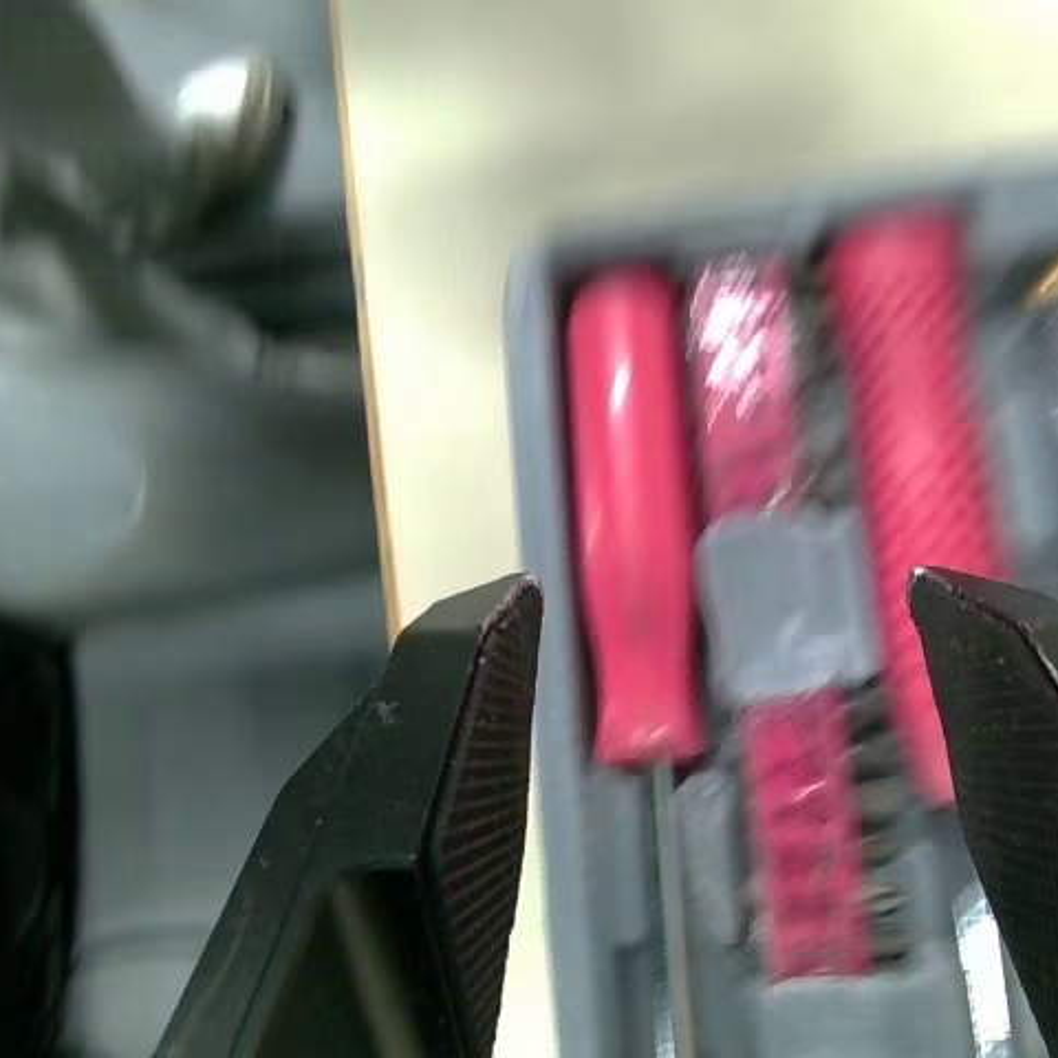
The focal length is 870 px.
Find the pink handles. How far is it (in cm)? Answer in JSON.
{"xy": [631, 508], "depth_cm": 16.0}
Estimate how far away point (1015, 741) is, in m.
0.07
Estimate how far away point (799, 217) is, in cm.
16.2
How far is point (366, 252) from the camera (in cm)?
19.3
